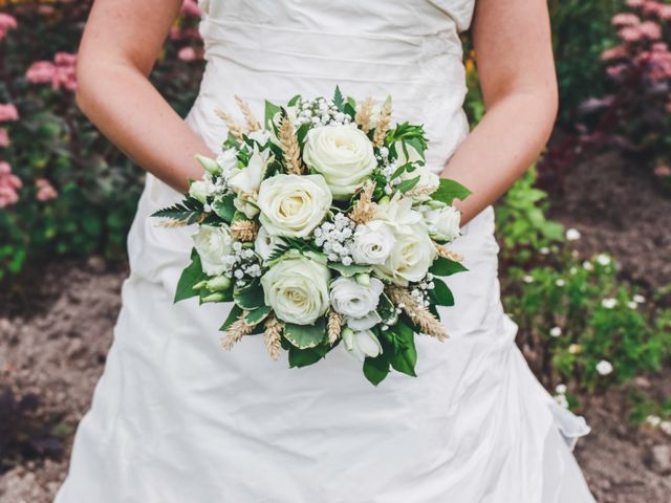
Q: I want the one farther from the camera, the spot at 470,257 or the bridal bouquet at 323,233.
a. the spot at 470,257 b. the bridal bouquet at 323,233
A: a.
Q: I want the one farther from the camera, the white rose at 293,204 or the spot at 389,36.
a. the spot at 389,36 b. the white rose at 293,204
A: a.
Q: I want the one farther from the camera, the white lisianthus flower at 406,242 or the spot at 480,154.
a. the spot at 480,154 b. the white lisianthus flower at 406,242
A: a.
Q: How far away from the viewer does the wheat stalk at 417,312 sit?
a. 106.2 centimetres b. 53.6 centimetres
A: a.
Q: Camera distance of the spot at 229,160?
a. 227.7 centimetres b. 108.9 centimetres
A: b.
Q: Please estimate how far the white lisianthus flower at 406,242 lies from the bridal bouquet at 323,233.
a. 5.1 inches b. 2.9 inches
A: b.
